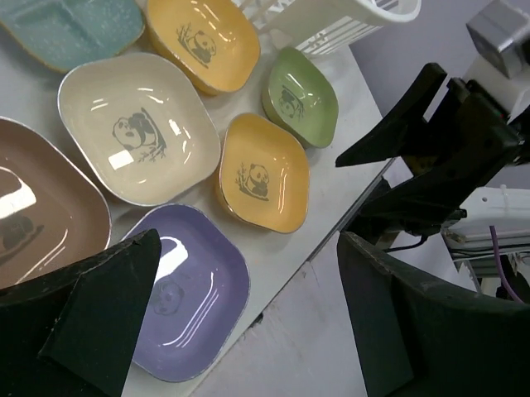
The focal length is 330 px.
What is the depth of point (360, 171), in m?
0.617
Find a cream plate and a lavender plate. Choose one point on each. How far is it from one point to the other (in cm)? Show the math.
Cream plate: at (135, 116), depth: about 34.5 cm
Lavender plate: at (199, 295), depth: about 35.2 cm
Gap across the image: about 20.5 cm
Depth gap = 35.2 - 34.5 = 0.7 cm
Distance = sqrt(gap across the image^2 + depth gap^2) = sqrt(20.5^2 + 0.7^2) = 20.5 cm
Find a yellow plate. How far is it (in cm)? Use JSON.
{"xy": [204, 36], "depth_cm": 42.8}
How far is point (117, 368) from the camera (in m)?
0.108
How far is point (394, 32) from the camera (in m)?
0.680
